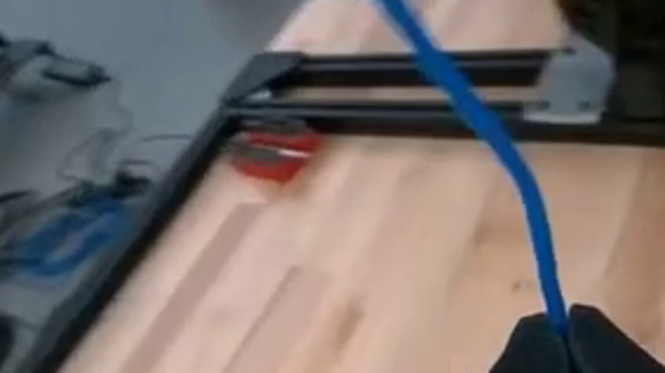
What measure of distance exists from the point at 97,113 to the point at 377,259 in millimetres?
2352

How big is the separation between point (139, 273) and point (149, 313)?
0.155 ft

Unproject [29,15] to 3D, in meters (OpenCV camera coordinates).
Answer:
(-1.228, -0.709, 3.532)

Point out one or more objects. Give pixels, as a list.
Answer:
- blue cord (440, 71)

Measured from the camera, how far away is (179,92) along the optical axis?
2.545m

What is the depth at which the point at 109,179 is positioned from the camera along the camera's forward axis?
2.375m

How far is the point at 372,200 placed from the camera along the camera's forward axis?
53.9cm

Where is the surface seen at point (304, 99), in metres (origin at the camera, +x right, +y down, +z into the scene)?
(-0.020, -0.071, 0.652)

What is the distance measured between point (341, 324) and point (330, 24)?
34.6 cm

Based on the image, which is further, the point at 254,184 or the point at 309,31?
the point at 309,31

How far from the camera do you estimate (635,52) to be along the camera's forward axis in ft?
1.335

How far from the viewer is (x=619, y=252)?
40.7 cm

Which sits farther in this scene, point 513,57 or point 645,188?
point 513,57

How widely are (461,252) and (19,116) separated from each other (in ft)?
8.965

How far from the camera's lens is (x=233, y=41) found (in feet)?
8.592

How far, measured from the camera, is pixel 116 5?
3.243 m

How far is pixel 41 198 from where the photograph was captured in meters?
2.472

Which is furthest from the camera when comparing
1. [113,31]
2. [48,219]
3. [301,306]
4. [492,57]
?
[113,31]
